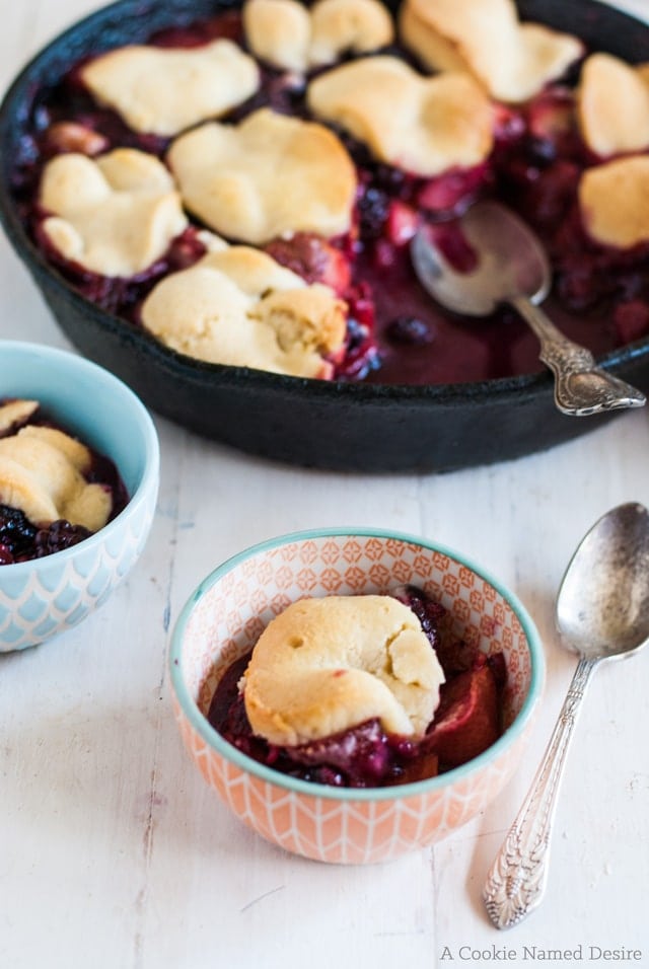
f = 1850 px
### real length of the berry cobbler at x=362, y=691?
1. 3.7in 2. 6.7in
1

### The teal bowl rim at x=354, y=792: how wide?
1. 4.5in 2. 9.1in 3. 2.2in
1

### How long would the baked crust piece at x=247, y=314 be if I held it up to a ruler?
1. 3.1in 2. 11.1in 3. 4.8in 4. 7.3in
1

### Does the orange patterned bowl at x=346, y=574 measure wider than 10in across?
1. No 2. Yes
1

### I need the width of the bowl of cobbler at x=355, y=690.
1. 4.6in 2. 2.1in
1

